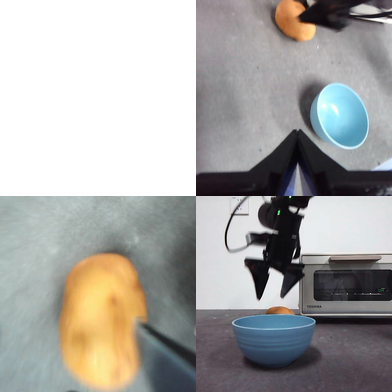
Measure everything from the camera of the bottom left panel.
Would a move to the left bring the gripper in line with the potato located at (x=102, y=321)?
No

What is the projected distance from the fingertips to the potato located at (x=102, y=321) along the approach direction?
0.016 meters

